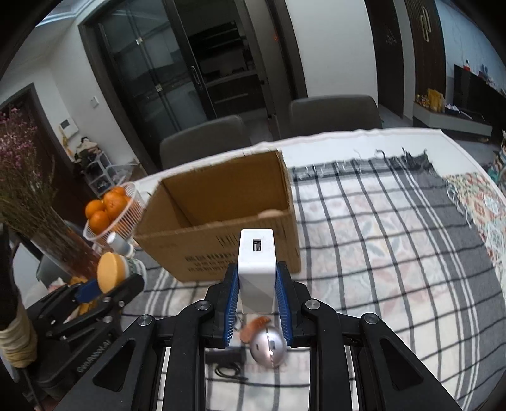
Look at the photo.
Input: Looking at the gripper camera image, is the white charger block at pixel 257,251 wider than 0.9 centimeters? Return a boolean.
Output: true
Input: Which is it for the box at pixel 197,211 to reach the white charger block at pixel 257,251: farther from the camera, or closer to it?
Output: closer
